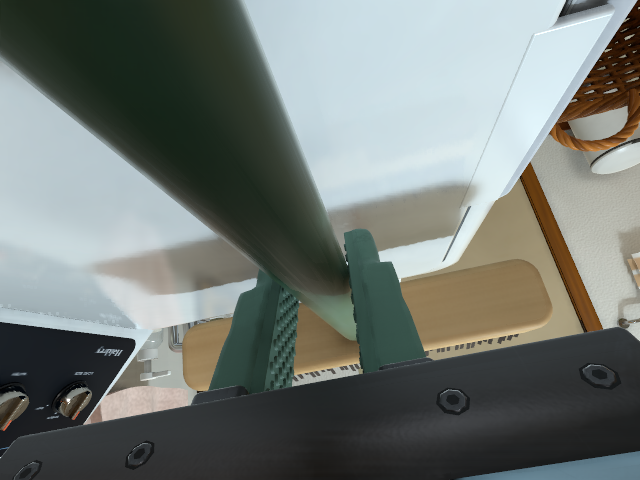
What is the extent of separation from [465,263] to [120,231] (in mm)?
1736

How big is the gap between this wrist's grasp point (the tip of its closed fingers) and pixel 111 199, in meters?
0.129

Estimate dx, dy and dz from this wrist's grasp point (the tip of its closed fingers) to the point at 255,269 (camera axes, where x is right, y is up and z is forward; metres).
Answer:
(-0.063, -0.021, 0.206)

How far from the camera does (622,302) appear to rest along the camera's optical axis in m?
1.592

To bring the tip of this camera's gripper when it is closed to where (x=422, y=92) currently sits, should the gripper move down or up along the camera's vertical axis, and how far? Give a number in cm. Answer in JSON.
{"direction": "up", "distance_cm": 7.4}

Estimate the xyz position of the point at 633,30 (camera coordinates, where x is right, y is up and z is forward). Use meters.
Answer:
(0.488, 0.326, 0.579)

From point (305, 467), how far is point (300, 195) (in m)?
0.041

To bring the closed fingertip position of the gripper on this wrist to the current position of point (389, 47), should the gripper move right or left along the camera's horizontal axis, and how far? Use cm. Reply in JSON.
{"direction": "right", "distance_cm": 2.6}

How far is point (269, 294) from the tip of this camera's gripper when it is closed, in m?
0.038

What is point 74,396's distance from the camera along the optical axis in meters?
0.457

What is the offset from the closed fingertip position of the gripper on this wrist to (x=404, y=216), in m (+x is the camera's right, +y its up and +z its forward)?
(0.067, 0.027, 0.145)

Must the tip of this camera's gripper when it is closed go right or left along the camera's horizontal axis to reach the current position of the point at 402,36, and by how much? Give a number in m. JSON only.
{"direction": "right", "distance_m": 0.030}

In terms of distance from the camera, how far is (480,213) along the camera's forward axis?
1.110ft

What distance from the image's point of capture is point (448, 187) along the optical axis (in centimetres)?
26.1

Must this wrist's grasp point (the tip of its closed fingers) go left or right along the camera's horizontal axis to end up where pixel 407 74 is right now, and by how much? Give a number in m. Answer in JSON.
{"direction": "right", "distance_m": 0.036}

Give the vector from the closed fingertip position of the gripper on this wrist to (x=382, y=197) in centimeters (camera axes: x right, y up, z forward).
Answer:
(4.3, 3.7, 10.6)

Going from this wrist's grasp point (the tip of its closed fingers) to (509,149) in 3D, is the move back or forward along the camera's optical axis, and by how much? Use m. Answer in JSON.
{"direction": "forward", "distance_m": 0.073}

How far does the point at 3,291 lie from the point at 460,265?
173.4 centimetres

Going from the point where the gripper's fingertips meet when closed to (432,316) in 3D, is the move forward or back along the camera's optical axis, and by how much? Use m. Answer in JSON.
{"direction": "forward", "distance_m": 0.107}

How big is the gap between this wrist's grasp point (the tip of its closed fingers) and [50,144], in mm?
124
